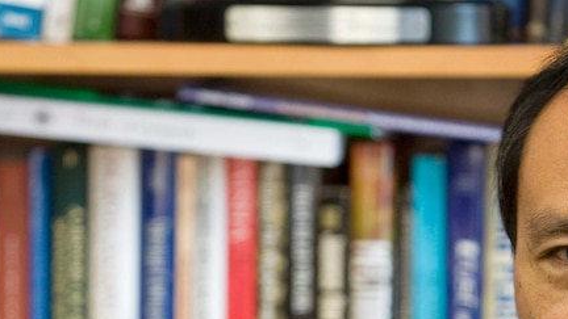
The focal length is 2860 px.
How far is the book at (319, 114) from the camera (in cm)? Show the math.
Endpoints: (177, 95), (499, 136)
Physical span ≈ 23.3 cm
Span in the image = sqrt((499 - 177)^2 + (136 - 95)^2) = 325 px
Depth = focal length * physical span / span in the image = 2860 * 23.3 / 325 = 205.0 cm
